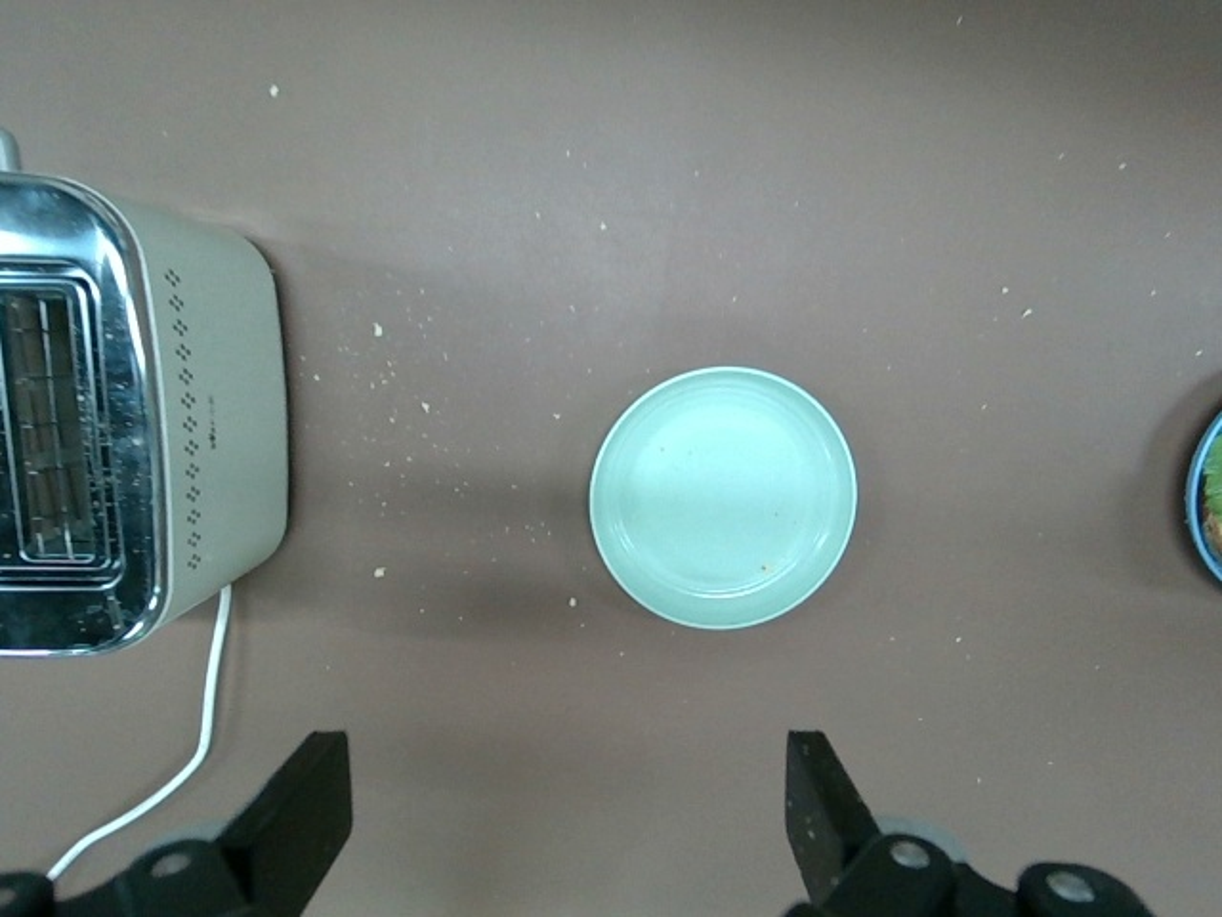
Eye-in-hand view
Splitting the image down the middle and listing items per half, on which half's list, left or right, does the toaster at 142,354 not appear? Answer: right
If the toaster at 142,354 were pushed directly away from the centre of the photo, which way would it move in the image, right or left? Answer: left
